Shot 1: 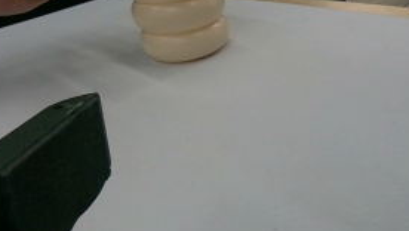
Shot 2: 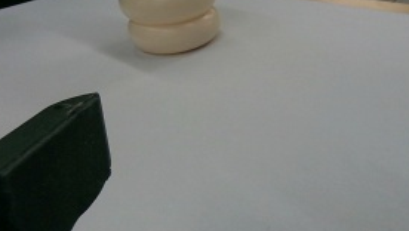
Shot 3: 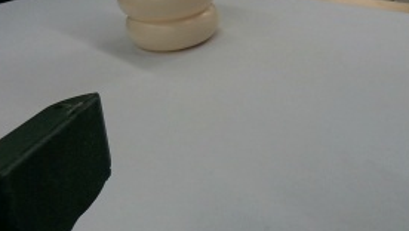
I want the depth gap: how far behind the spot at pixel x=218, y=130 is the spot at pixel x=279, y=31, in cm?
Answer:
About 13.0 centimeters.
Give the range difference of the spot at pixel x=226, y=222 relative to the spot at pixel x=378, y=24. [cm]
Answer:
About -17.3 centimeters.
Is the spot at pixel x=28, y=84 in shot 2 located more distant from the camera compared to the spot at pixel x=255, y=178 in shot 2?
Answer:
Yes.
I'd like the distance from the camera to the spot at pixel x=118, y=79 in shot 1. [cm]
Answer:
About 34.9 centimeters.
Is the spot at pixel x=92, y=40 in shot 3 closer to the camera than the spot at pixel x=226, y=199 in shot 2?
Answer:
No.
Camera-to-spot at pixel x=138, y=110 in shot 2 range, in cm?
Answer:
About 26.9 centimeters.
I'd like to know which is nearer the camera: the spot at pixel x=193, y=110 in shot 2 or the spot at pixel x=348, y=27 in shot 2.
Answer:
The spot at pixel x=193, y=110 in shot 2.
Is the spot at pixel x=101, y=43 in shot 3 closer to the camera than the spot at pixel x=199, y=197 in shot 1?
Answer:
No.
